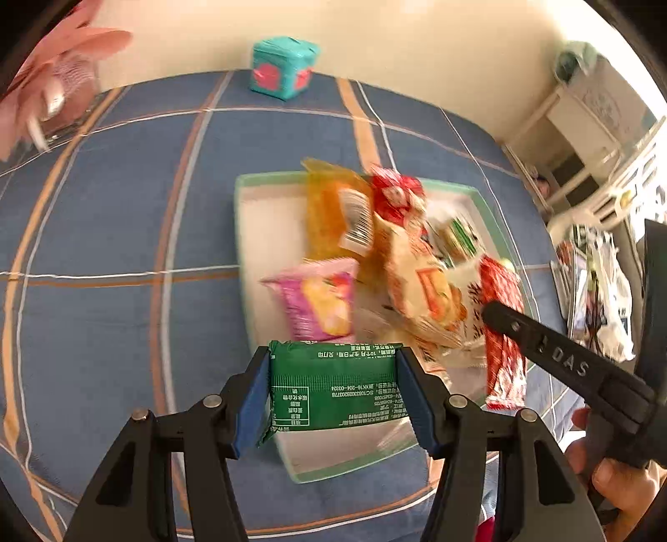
* **the red packet at 500,334 depth:** 6 in
* **the spot at 339,300 camera range:** 6 in
* **estimated depth of the spot at 327,401:** 4 in
* **real distance the green snack packet at 329,396 to the green-rimmed white tray at 242,234:** 6 in
* **viewer distance to the green snack packet at 329,396:** 4 in
* **the green-rimmed white tray at 242,234 observed depth:** 8 in
* **the spot at 333,350 distance to camera:** 4 in
